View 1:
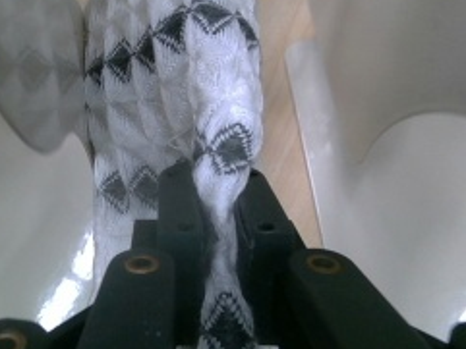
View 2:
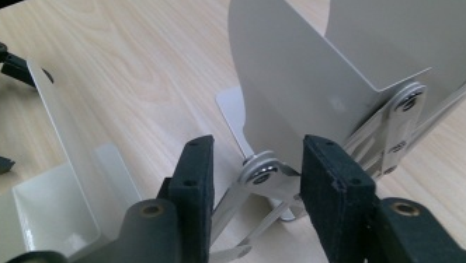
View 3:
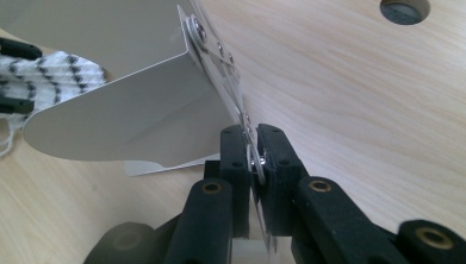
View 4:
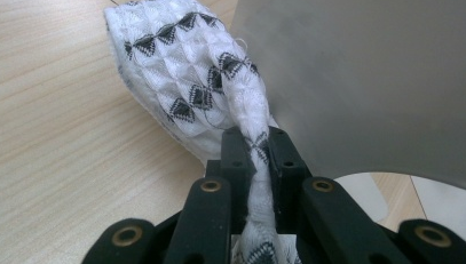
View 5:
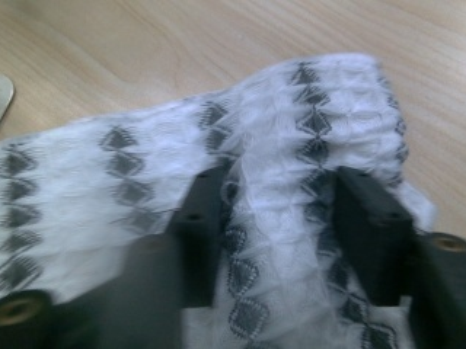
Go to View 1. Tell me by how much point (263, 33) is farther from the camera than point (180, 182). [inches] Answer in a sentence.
Subtracting the depth of point (180, 182) from that of point (263, 33) gives 4.2 inches.
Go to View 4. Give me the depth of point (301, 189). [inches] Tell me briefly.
The depth of point (301, 189) is 2.9 inches.
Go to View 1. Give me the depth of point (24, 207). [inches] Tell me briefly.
The photo places point (24, 207) at a depth of 6.0 inches.
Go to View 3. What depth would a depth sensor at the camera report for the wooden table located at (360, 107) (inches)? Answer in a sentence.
The wooden table located at (360, 107) sits 10.2 inches from the camera.
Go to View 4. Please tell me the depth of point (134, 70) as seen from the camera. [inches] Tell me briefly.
Along the camera's viewing axis, point (134, 70) is 4.1 inches out.
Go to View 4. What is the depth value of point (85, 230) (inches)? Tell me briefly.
The distance from the camera to point (85, 230) is 4.8 inches.
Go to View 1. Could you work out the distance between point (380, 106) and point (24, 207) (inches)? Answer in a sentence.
In the real scene, point (380, 106) and point (24, 207) are separated by 6.1 inches, point to point.
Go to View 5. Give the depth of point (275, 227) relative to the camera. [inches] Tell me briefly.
Point (275, 227) is at a depth of 3.4 inches.
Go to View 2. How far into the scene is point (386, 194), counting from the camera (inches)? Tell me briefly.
Point (386, 194) has a depth from the camera of 9.4 inches.
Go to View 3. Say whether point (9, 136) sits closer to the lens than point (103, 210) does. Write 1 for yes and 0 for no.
0
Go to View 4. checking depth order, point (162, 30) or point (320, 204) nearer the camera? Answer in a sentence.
Of point (162, 30) and point (320, 204), the camera is closer to point (320, 204).
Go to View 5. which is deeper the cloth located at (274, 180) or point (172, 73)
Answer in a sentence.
When the cloth located at (274, 180) and point (172, 73) are compared by camera distance, the farther is point (172, 73).
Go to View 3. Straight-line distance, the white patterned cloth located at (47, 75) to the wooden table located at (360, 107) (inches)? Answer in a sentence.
The direct distance between the white patterned cloth located at (47, 75) and the wooden table located at (360, 107) works out to 13.4 inches.
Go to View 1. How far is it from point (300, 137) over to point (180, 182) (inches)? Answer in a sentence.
The vector from point (300, 137) to point (180, 182) has a length of 3.8 inches.
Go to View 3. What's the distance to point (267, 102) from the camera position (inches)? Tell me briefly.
The scene depth at point (267, 102) is 10.8 inches.
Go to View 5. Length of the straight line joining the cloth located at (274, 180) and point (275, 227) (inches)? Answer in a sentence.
The real-world distance between the cloth located at (274, 180) and point (275, 227) is approximately 0.5 inches.
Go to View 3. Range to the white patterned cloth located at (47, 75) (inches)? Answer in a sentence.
The camera's distance to the white patterned cloth located at (47, 75) comes out to 11.2 inches.
